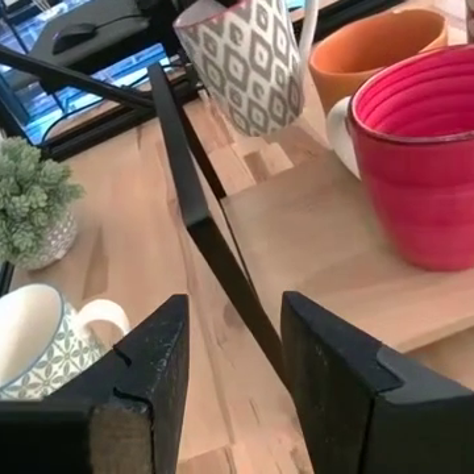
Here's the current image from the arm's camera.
Would the red mug at (437,103) be in the half of this photo touching the neighbouring image if the neighbour went on the left?
no
After releasing the red mug at (437,103), which way in the camera image should the wrist move to get to the green-patterned mug at (26,346), left or right?
left
Moving straight from the camera at a steady speed, which of the red mug at (437,103) or the green spiky plant ball at (16,191) would be reached sooner?
the red mug
Scanning this photo from bottom to top, which of the green spiky plant ball at (16,191) or the red mug at (437,103) do you reach last?
the red mug
If this image were a map with north pointing down, which of the red mug at (437,103) or the green spiky plant ball at (16,191) would lie further north?
the green spiky plant ball
